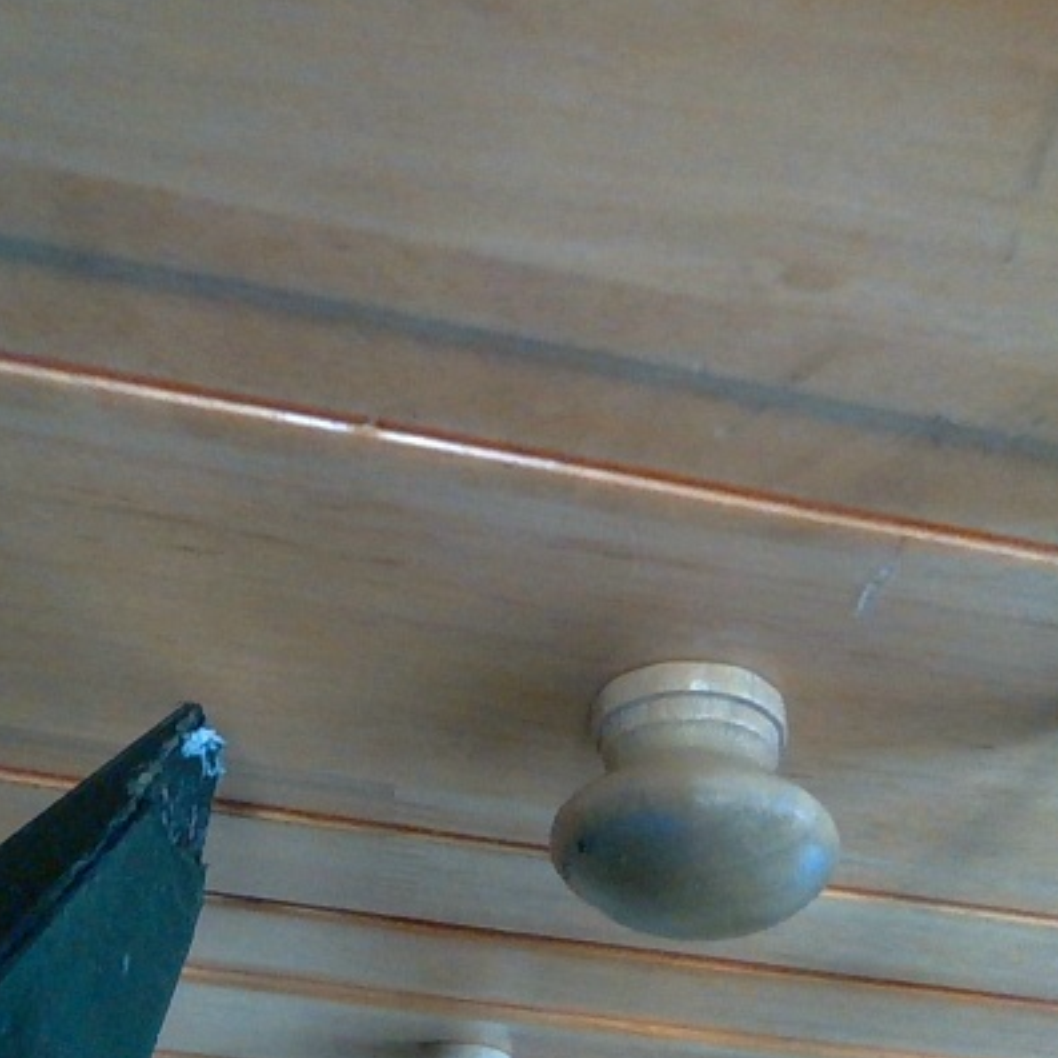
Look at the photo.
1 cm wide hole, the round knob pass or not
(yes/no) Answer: no
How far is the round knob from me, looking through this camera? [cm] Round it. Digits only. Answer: 9
